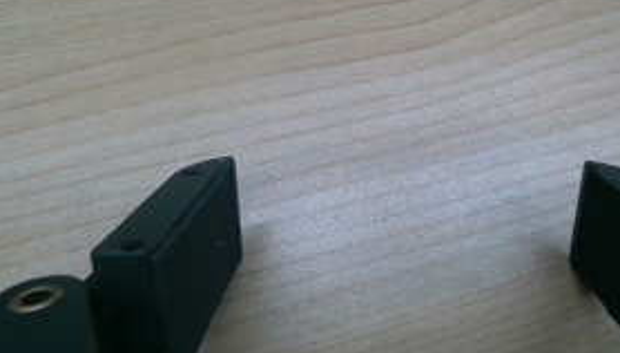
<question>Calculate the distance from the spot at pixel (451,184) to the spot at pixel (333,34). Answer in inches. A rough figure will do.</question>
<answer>I get 2 in.</answer>
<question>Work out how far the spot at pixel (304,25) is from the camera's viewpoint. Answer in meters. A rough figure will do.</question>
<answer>Close to 0.14 m.</answer>
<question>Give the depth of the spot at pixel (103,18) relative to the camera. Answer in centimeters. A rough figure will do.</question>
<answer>It's roughly 15 cm from the lens.</answer>
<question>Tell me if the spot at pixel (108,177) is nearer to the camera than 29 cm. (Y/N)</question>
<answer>Y</answer>
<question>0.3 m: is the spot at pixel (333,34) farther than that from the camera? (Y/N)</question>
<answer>N</answer>
